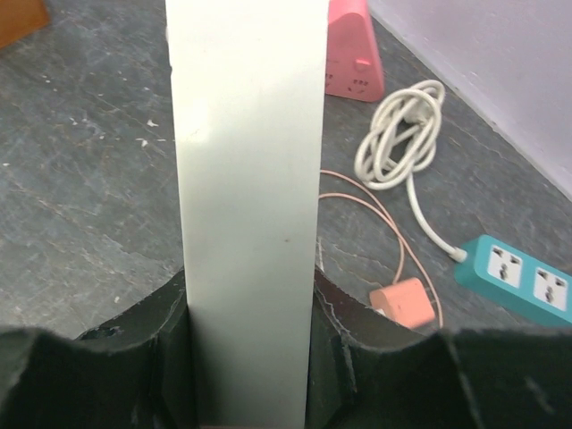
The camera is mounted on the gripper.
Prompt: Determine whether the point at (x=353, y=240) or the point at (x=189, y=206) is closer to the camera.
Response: point at (x=189, y=206)

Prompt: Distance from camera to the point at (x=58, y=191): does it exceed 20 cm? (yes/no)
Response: Yes.

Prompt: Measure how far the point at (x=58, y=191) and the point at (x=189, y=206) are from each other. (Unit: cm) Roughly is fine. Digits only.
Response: 32

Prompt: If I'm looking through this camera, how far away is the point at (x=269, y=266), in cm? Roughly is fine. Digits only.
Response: 9

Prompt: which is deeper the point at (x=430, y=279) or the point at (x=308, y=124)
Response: point at (x=430, y=279)

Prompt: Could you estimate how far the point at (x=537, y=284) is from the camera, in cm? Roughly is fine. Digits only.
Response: 39

